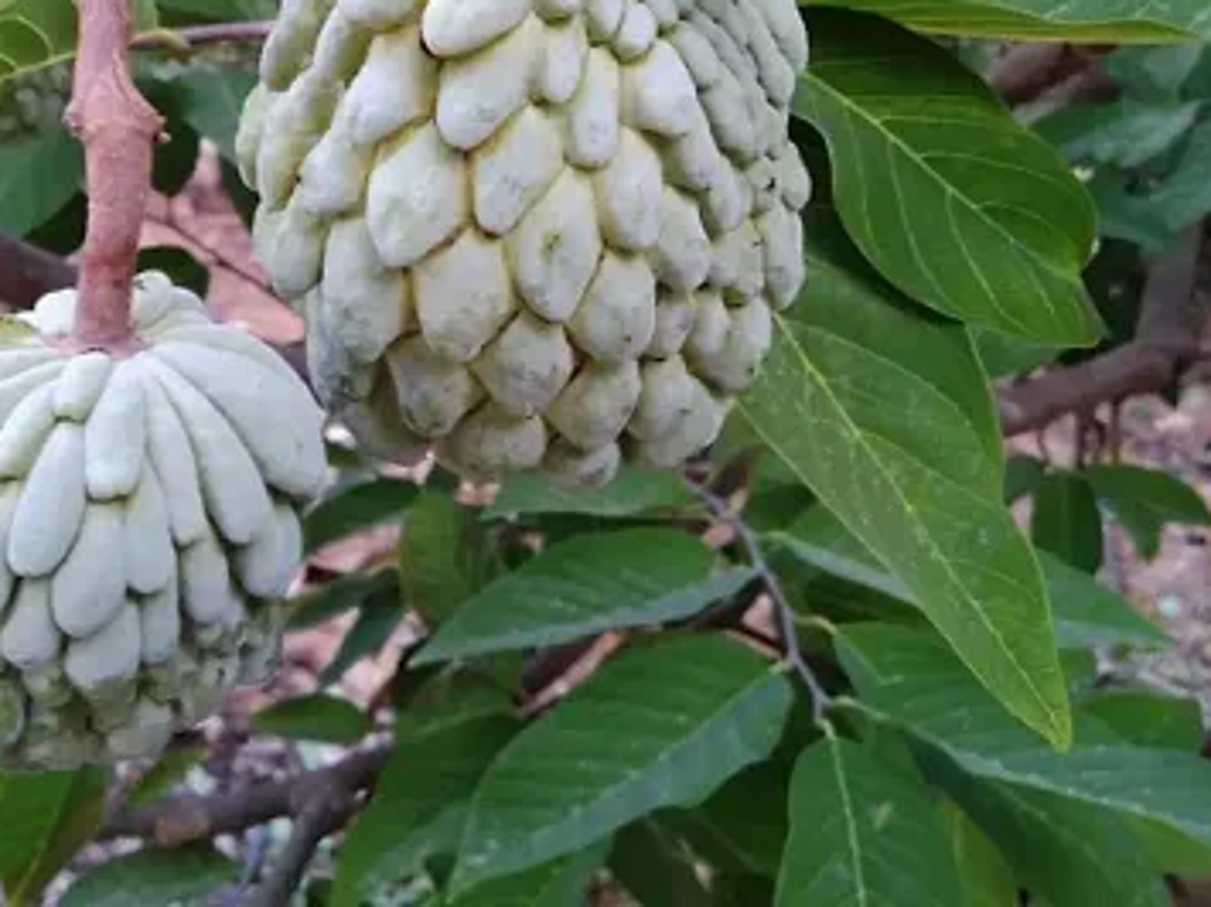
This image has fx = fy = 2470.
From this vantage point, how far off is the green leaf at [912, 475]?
41.9 cm
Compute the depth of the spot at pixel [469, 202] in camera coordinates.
35.1 cm
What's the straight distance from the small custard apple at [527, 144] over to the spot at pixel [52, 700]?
12.4 cm
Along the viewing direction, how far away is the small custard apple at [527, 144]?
35.0 cm
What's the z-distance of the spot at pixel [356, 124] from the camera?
35.3 cm
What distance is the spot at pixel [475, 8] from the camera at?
34.8 cm
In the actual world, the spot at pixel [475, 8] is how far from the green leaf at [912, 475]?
12.7 cm
